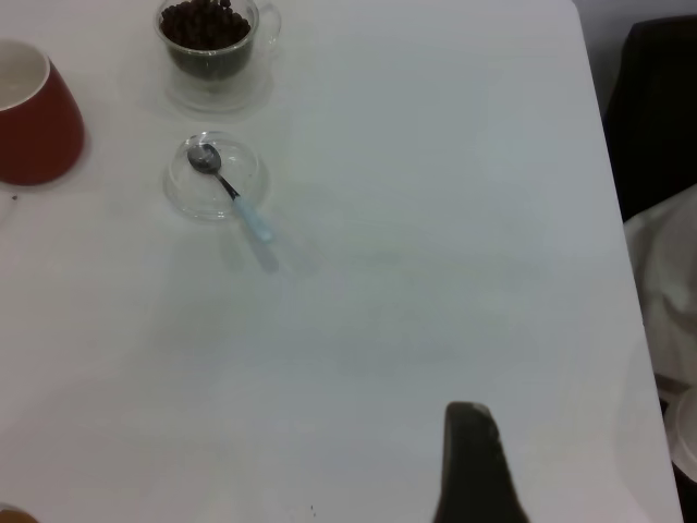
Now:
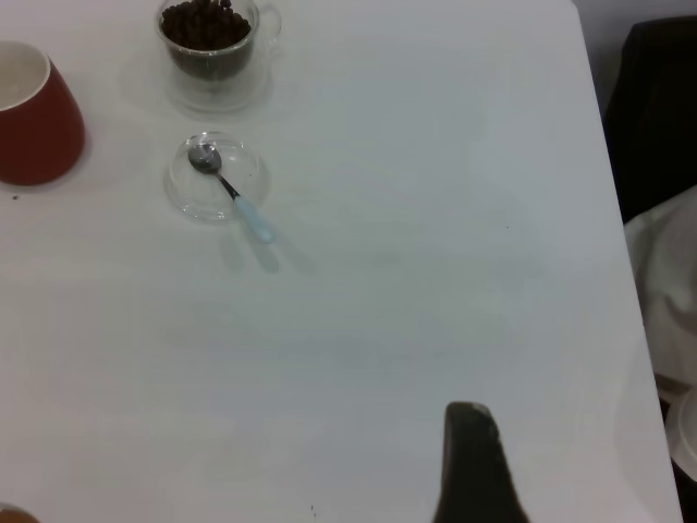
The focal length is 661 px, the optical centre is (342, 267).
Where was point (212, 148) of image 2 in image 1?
[212, 148]
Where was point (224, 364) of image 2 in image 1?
[224, 364]
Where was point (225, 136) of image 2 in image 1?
[225, 136]
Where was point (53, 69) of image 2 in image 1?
[53, 69]
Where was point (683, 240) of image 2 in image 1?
[682, 240]
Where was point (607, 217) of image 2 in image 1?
[607, 217]
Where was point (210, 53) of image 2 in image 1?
[210, 53]
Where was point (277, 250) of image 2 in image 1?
[276, 250]
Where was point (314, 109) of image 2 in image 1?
[313, 109]
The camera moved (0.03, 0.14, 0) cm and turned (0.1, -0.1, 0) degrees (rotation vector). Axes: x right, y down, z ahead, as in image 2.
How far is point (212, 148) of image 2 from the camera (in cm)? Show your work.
Match in image 1: (212, 148)
Lens distortion: small
Corrected for the turn = (212, 148) rotated by (-0.1, 0.1, 0) degrees = (213, 149)
Parallax in x = 213 - 212 = 1 px, too small to triangulate
Depth ≈ 58.6 cm
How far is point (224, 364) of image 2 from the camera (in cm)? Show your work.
Match in image 1: (224, 364)
Lens distortion: small
Corrected for the turn = (224, 364) rotated by (-0.1, 0.1, 0) degrees = (225, 365)
Parallax in x = 225 - 224 = 1 px, too small to triangulate
Depth ≈ 49.1 cm
